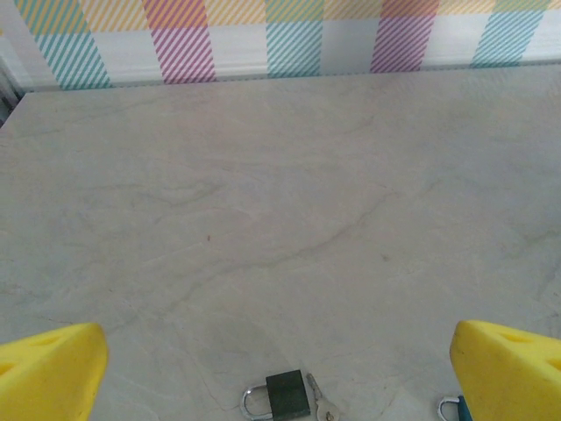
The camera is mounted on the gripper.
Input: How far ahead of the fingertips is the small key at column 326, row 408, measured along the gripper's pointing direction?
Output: About 9.8 cm.
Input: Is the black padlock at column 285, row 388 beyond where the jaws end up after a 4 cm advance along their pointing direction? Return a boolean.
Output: True
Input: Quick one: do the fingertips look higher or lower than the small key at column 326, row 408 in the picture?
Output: The fingertips are higher in the picture.
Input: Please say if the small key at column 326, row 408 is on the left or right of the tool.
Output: It's right for the small key at column 326, row 408.
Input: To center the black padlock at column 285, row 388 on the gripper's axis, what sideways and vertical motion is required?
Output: Shift 0.7 cm right and 15.9 cm down.
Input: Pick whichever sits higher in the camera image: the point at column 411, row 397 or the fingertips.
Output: In the camera image, the fingertips appear higher than the point at column 411, row 397.
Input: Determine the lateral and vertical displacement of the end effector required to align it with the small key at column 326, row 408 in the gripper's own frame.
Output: Move the gripper 3.8 cm right and 17.3 cm down.
